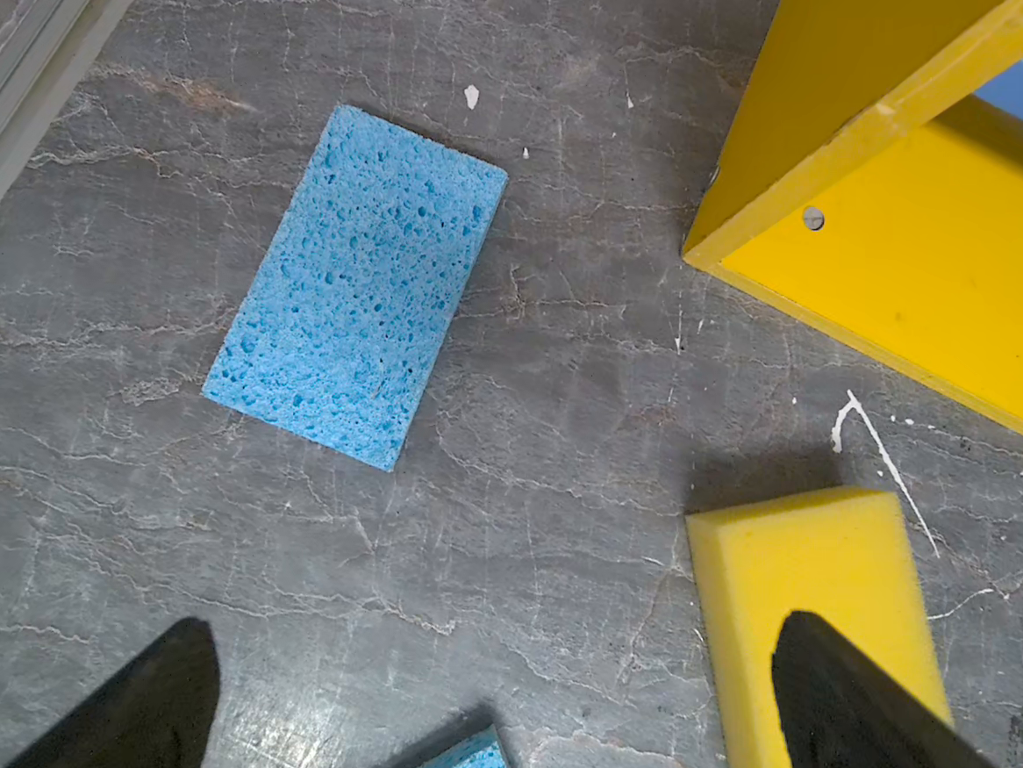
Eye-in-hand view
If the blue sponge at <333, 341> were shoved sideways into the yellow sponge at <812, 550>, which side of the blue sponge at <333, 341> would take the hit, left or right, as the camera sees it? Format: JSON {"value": "right"}
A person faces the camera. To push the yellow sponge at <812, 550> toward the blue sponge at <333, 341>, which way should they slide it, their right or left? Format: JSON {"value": "right"}
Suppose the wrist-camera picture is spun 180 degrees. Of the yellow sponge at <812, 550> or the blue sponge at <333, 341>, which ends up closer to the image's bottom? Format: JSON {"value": "the blue sponge"}
